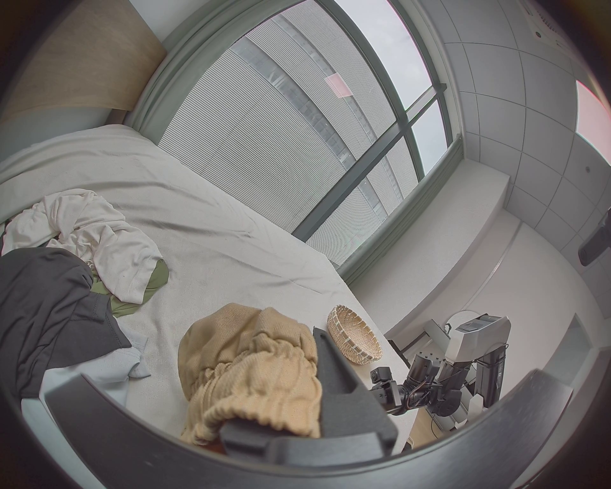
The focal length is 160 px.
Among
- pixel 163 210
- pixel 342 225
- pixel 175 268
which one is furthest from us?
pixel 342 225

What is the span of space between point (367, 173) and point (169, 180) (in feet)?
4.83

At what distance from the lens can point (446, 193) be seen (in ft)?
5.72

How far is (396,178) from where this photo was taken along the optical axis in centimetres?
158.0

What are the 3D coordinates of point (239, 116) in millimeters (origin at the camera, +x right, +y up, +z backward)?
(-427, 839, -861)

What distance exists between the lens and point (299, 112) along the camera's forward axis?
998 mm

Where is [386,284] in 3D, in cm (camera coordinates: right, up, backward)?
(100.3, -48.1, -185.0)

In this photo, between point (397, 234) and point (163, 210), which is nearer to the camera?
point (163, 210)

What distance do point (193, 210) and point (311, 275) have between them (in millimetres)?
684

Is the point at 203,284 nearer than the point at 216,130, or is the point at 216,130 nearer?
the point at 203,284

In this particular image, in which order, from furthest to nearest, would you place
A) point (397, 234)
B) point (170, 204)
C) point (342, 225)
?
1. point (397, 234)
2. point (342, 225)
3. point (170, 204)

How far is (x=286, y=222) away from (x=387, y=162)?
1176 millimetres

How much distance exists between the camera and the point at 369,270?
206.0cm

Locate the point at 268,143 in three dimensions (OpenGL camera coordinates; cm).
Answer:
(-25.5, 72.0, -105.0)

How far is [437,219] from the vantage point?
173.1cm

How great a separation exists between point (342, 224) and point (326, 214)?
0.25 metres

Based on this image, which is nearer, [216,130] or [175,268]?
[175,268]

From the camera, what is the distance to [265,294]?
50.3 centimetres

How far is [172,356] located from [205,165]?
3.723 ft

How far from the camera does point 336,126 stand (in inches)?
45.76

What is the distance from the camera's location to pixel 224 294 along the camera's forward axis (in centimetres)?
38.1

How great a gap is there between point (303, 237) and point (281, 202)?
0.37 m

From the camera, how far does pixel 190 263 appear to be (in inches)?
14.43
